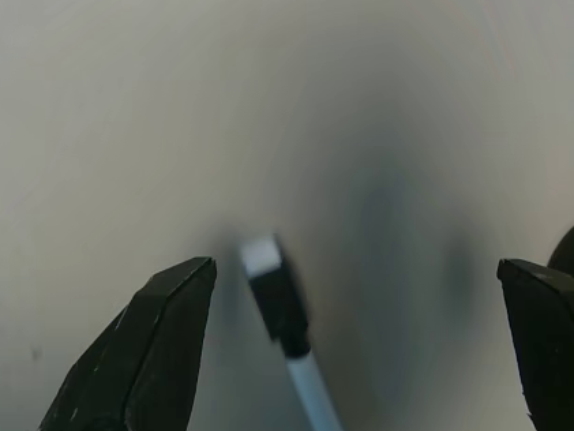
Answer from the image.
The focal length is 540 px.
Input: What distance is there between the spot at pixel <131, 47> and the spot at pixel <366, 44>, in cm? Use a full sentence.
Output: From the spot at pixel <131, 47> to the spot at pixel <366, 44> it is 6.1 cm.
Input: How far away does the spot at pixel <131, 47> sit from the point where this was shot, in cm? Use a full sentence.
Output: The spot at pixel <131, 47> lies at roughly 13.4 cm from the camera.
Input: Q: distance between the spot at pixel <356, 359> and the spot at pixel <217, 396>, in cm? Use a full sentence.
Output: The spot at pixel <217, 396> lies at a distance from the spot at pixel <356, 359> of about 4.7 cm.
Input: Could you figure out which of the spot at pixel <356, 359> and the spot at pixel <539, 304> is farther away? Use a full sentence.
Output: Ranking the spot at pixel <356, 359> and the spot at pixel <539, 304> by depth, the farther comes out as the spot at pixel <356, 359>.
Input: Give the depth of the spot at pixel <261, 352> relative to the camera. In cm, please. Use a full sentence.
Output: The spot at pixel <261, 352> lies at roughly 16.7 cm from the camera.
Input: i need the depth for the spot at pixel <366, 44>
In cm, please. Use a full sentence.
Output: Measured from the camera, the spot at pixel <366, 44> is 14.5 cm away.
